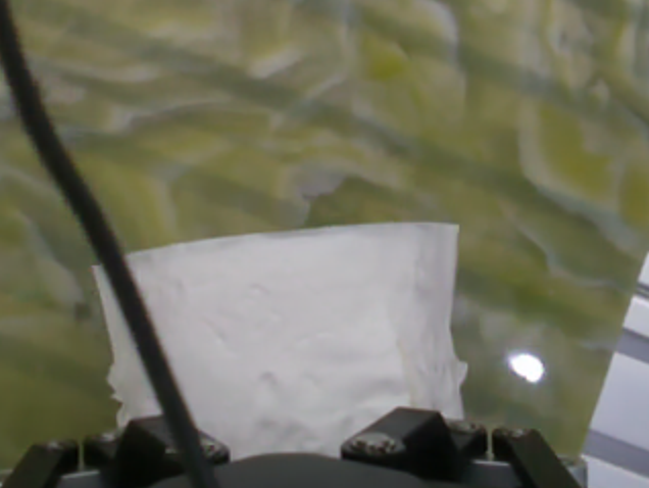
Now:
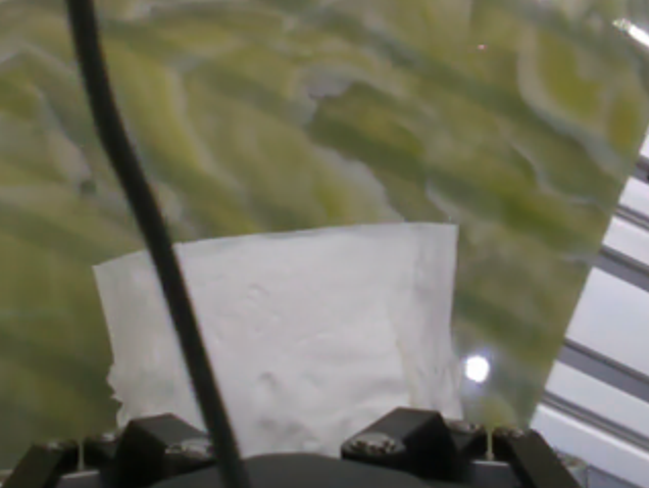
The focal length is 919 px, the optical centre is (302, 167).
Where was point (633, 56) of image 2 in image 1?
[643, 122]
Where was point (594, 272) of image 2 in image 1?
[616, 358]
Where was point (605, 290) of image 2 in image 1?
[628, 376]
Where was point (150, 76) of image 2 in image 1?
[136, 189]
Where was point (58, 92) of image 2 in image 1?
[44, 215]
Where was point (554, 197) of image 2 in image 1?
[565, 279]
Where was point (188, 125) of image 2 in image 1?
[179, 237]
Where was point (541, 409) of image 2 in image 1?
out of view
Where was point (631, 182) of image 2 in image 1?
out of view
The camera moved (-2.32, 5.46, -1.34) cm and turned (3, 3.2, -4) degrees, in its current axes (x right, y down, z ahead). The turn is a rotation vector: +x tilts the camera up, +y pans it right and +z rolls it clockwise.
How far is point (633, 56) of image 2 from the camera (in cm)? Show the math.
Same point in image 1: (643, 122)
Lens distortion: small
Corrected for the turn = (643, 122) rotated by (-3, -3.2, 4) degrees = (586, 192)
Shift in y = 192 − 56 = 136 px
Pixels from centre = 192 − 167 = 25 px
Depth = (focal length × move down − pixels from centre × move ahead) ÷ shift = (919 × 5.46 − 25 × (-1.34)) ÷ 136 = (5017.74 − (-33.5)) ÷ 136 = 5051.24 ÷ 136 = 37.1 cm
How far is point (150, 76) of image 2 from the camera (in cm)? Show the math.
Same point in image 1: (136, 189)
Lens distortion: small
Corrected for the turn = (136, 189) rotated by (-3, -3.2, 4) degrees = (79, 224)
Shift in y = 224 − 76 = 148 px
Pixels from centre = 224 − 167 = 57 px
Depth = (focal length × move down − pixels from centre × move ahead) ÷ shift = (919 × 5.46 − 57 × (-1.34)) ÷ 148 = (5017.74 − (-76.38)) ÷ 148 = 5094.12 ÷ 148 = 34.4 cm
